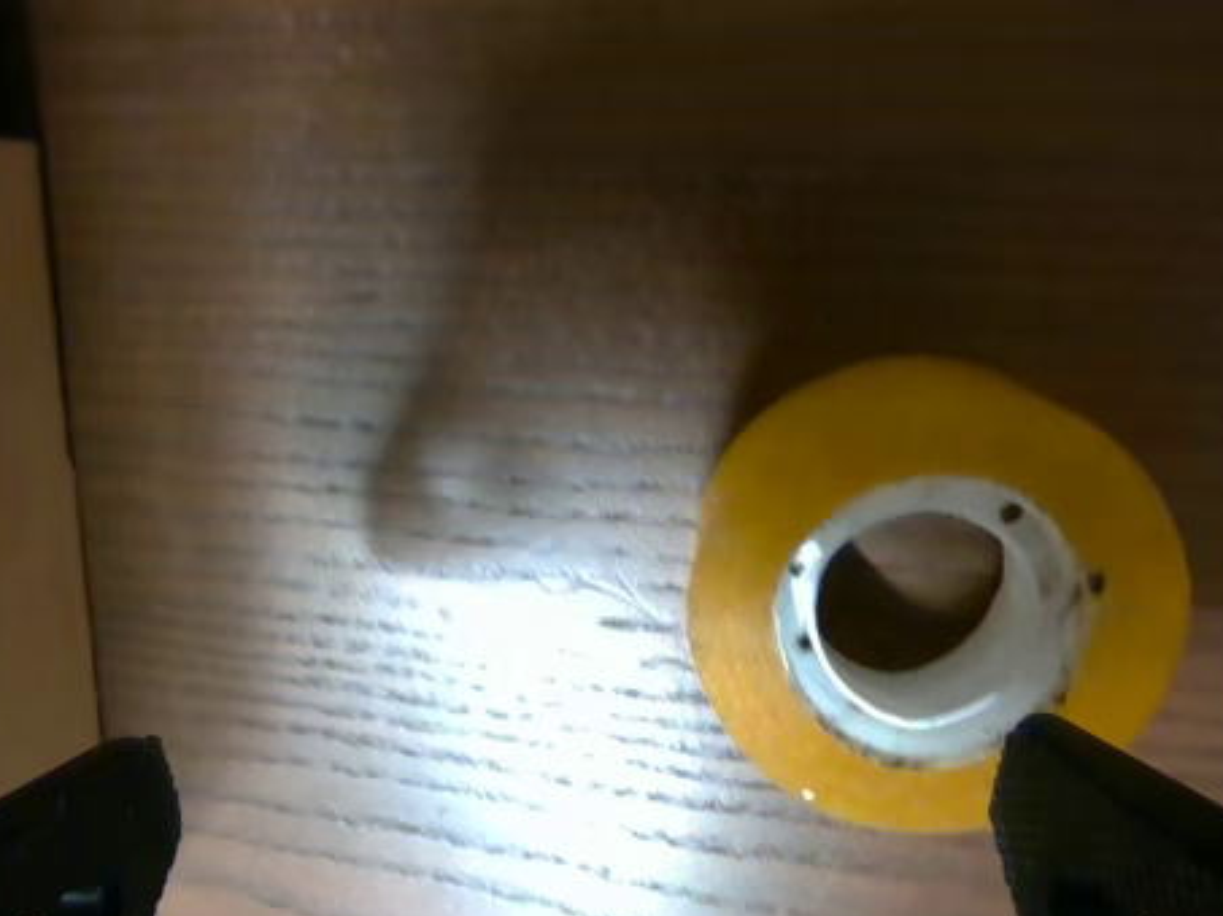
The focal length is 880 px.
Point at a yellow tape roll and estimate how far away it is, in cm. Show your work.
Location: (911, 436)
Endpoints: (716, 710), (1136, 464)
Size in the image = √((1136 − 716)² + (710 − 464)²) = 487 px
Physical size ≈ 5.3 cm
Distance = focal length × physical size ÷ size in the image = 880 × 5.3 ÷ 487 = 9.6 cm
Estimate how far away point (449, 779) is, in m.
0.14
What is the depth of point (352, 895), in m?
0.15
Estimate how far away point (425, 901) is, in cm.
14.7
